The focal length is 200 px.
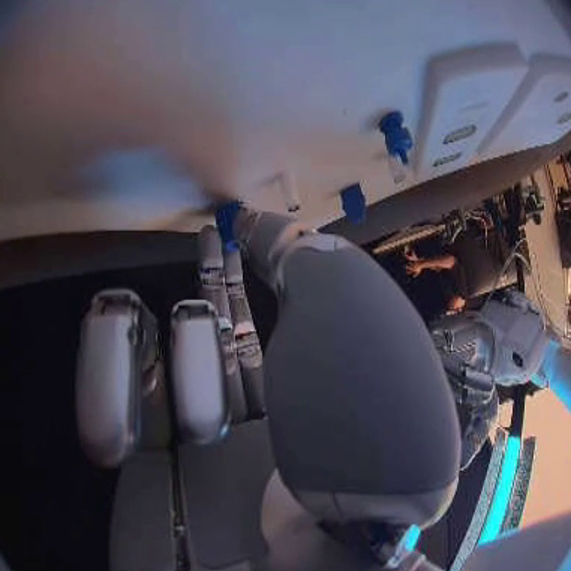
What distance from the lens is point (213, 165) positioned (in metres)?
0.086

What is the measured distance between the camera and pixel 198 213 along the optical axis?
0.394 ft

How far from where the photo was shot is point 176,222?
0.118m

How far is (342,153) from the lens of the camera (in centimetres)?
11.1

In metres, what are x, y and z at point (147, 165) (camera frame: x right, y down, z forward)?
(-0.056, -0.040, 0.065)

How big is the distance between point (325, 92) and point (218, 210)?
87 mm

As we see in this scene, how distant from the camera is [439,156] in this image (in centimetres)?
11.4

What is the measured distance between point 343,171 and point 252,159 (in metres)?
0.073

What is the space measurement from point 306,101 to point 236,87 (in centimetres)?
2.9

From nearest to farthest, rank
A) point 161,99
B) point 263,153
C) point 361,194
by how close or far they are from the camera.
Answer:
1. point 161,99
2. point 263,153
3. point 361,194

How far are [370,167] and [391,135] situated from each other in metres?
0.052

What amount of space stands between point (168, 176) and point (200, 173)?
0.015m

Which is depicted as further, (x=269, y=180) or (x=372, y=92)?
(x=269, y=180)

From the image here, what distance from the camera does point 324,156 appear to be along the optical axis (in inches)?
4.30

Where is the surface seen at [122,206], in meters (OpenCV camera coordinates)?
(-0.080, -0.033, 0.077)

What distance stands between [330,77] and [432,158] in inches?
4.31

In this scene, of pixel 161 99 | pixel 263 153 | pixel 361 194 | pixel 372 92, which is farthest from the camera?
pixel 361 194

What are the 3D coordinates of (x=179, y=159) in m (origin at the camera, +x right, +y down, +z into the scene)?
(-0.044, -0.043, 0.072)

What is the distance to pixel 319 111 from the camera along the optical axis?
74mm

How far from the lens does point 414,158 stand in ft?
0.418

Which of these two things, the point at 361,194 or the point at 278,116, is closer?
the point at 278,116

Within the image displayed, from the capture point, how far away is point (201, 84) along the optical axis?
47 millimetres

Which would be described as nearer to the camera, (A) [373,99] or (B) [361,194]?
(A) [373,99]
